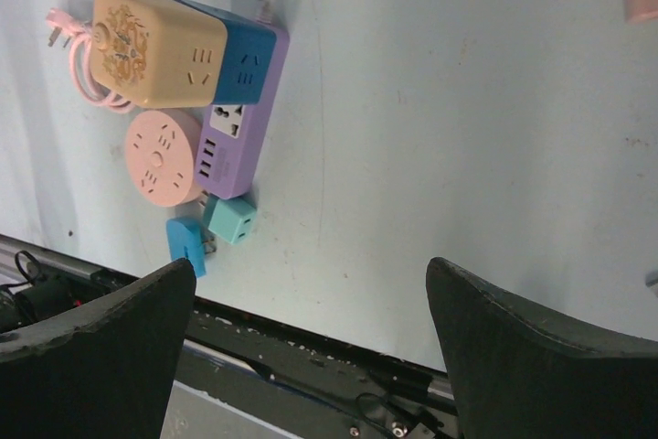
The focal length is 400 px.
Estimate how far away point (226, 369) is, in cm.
47.7
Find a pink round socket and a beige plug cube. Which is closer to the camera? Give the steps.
Pink round socket: at (163, 133), depth: about 39.4 cm
Beige plug cube: at (157, 40), depth: about 21.1 cm
Depths: 21.1 < 39.4
Closer to the camera: beige plug cube
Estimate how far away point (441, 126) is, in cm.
29.7
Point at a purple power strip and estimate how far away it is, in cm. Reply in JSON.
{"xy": [230, 142], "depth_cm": 35.6}
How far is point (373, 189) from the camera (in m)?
0.336
